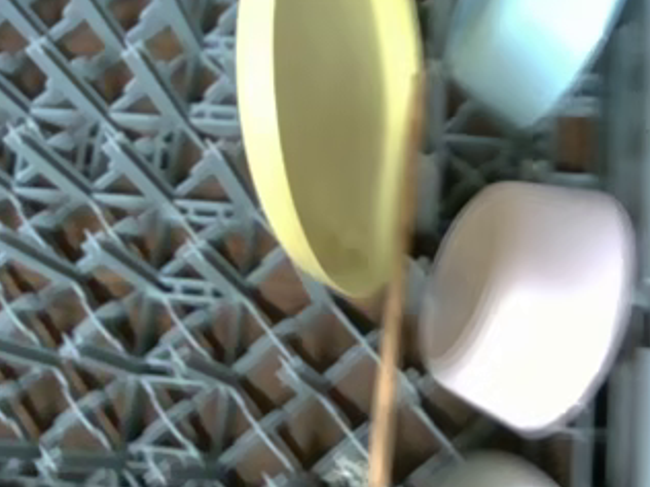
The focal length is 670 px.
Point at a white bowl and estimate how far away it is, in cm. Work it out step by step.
Location: (529, 282)
Edges: (488, 412), (567, 189)
Span in pixels = √((567 - 488)² + (412 - 189)²) = 237 px
True span ≈ 10.4 cm
Distance = focal length · true span / span in pixels = 670 · 10.4 / 237 = 29.4 cm
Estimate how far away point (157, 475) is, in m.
0.377
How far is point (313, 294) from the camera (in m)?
0.391
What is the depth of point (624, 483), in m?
0.296
